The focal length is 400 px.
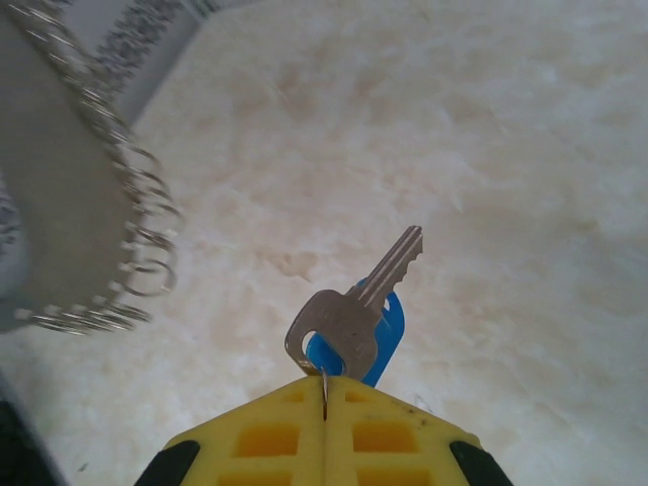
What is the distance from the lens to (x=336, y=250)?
0.34m

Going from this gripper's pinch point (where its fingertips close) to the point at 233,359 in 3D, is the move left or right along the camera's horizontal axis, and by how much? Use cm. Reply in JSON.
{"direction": "left", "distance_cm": 8.0}

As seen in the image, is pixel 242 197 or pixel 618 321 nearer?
pixel 618 321

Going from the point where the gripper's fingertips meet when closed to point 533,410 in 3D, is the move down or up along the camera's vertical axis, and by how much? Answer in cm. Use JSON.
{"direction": "down", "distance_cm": 5.6}

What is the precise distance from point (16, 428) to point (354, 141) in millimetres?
509

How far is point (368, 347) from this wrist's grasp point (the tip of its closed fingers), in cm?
2.5

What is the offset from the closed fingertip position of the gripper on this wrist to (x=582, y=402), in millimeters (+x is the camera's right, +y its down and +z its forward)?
(138, 48, 117)

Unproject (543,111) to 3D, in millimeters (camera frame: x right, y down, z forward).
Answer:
(168, -104, 303)

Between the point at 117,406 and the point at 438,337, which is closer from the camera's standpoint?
the point at 438,337

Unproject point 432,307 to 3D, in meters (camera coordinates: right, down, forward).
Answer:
(0.076, 0.042, 0.278)

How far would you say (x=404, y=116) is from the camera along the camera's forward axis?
0.38m

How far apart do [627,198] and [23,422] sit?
2.069 ft

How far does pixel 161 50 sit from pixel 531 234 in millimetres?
785

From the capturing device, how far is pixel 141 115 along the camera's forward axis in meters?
0.72

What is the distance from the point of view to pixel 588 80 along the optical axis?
29.6 centimetres

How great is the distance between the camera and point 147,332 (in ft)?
1.39

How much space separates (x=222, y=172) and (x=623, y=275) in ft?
1.36

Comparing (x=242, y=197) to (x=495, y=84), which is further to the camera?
(x=242, y=197)

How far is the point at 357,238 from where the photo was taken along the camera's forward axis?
1.113ft

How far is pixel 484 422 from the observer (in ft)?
0.75

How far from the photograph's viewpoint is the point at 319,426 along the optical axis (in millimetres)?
68

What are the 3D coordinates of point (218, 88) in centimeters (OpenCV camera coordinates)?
(-16.4, -24.5, 61.1)

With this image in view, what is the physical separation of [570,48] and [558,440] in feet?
0.97

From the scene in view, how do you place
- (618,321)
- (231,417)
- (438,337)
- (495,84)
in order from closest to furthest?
1. (231,417)
2. (618,321)
3. (438,337)
4. (495,84)

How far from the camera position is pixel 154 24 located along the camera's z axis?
759 mm

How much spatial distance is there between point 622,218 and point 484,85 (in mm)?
166

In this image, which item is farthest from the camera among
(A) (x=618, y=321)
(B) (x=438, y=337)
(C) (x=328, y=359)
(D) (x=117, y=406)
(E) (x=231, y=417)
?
(D) (x=117, y=406)
